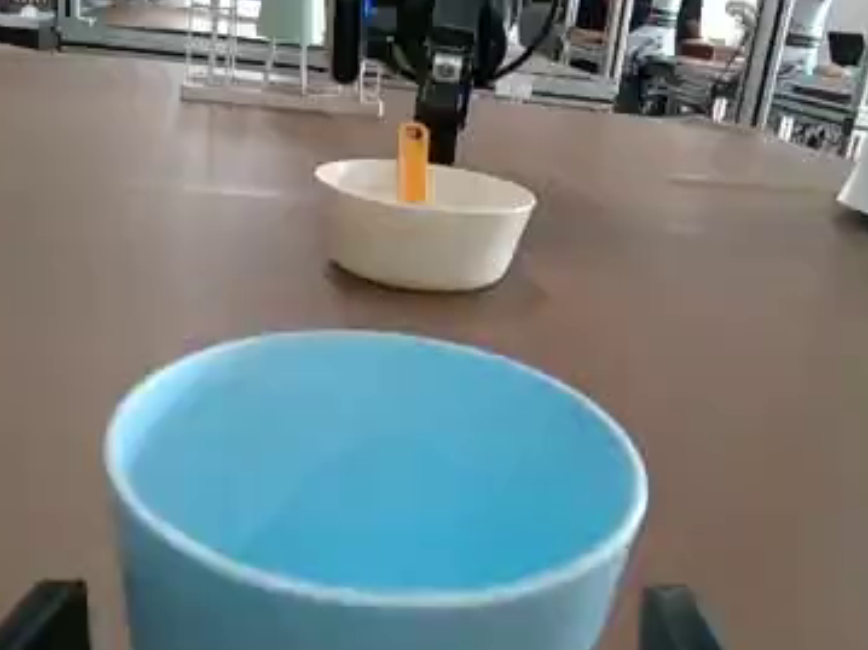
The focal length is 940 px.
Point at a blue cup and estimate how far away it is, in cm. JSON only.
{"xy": [380, 525], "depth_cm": 17.5}
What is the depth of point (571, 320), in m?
0.466
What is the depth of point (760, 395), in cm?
40.0
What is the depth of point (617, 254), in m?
0.606
